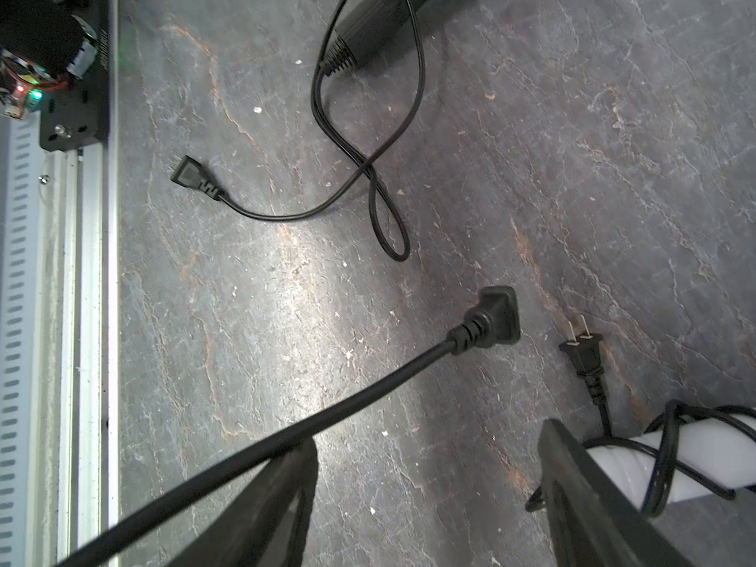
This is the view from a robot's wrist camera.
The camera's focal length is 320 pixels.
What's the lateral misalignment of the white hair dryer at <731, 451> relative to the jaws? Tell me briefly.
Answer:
0.174 m to the right or so.
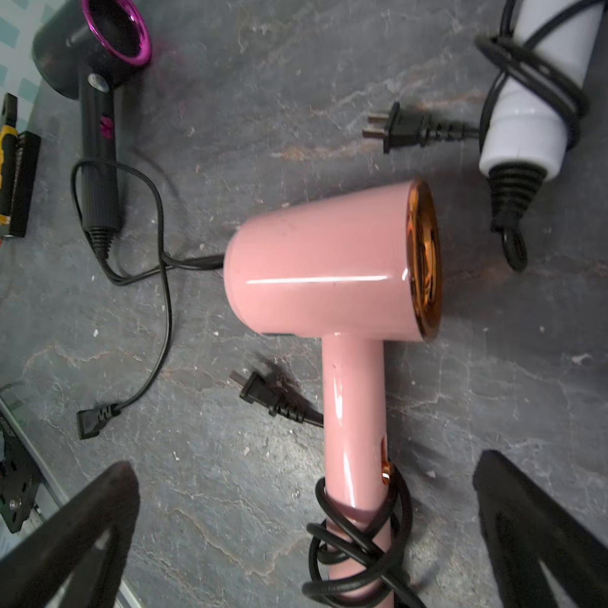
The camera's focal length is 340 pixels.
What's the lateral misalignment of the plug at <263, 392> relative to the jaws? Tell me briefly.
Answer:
0.027 m to the left or so.
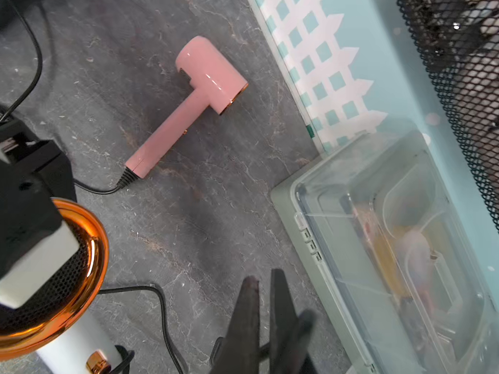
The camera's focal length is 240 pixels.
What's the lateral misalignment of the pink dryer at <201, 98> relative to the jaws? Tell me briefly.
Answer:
0.098 m to the left or so.
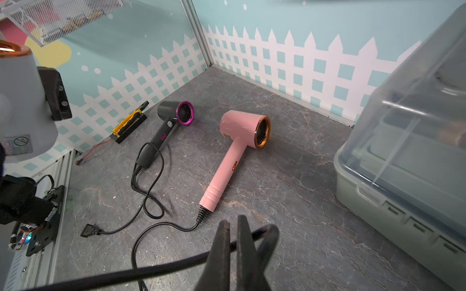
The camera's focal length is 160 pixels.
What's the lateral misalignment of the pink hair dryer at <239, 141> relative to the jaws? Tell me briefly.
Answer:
0.021 m to the right or so.
